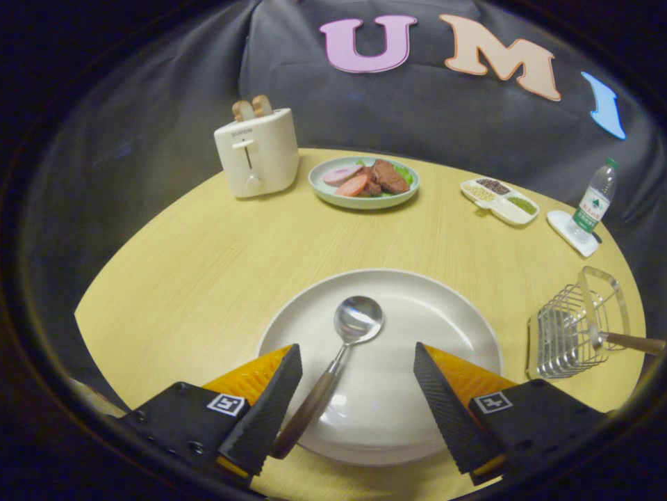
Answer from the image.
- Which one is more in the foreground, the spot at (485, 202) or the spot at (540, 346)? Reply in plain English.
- Between the spot at (485, 202) and the spot at (540, 346), the lens is nearest to the spot at (540, 346).
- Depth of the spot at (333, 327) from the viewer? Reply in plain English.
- Along the camera's viewing axis, the spot at (333, 327) is 20.6 cm out.
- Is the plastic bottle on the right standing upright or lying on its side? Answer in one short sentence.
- The bottle is standing upright.
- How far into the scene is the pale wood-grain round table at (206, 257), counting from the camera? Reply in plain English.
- The depth of the pale wood-grain round table at (206, 257) is 32.1 cm.
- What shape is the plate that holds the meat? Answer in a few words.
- A rounded oval
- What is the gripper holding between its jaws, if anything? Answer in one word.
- Nothing
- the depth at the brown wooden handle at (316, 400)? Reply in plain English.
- The brown wooden handle at (316, 400) has a depth from the camera of 13.9 cm.
